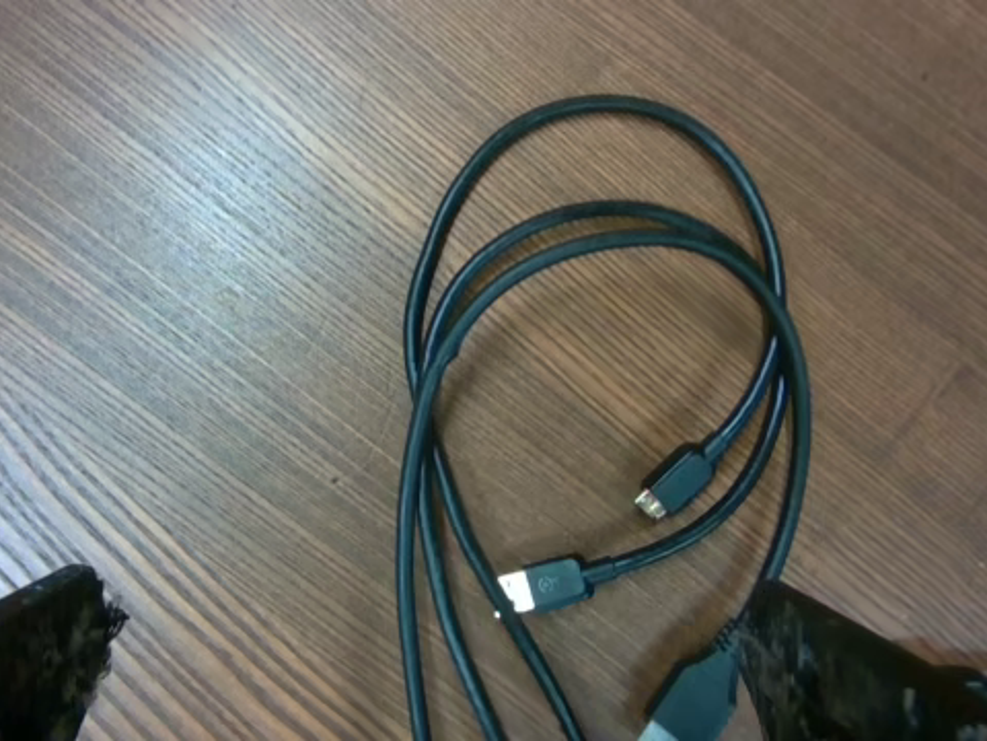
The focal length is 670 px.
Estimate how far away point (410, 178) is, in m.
0.23
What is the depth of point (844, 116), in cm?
23.8
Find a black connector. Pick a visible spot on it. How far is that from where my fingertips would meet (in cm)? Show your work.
Where the fingertips would meet: at (426, 607), depth ≈ 9.5 cm
Black connector: at (681, 476), depth ≈ 21.5 cm
Ahead = object depth − fingertip depth = 21.5 − 9.5 = 12.0 cm
Right of the fingertips ≈ 8.1 cm
Down from the fingertips ≈ 0.0 cm
Total distance = √(ahead² + right² + down²) = √(12.0² + 8.1² + 0.0²) = 14.5 cm
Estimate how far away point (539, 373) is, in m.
0.23
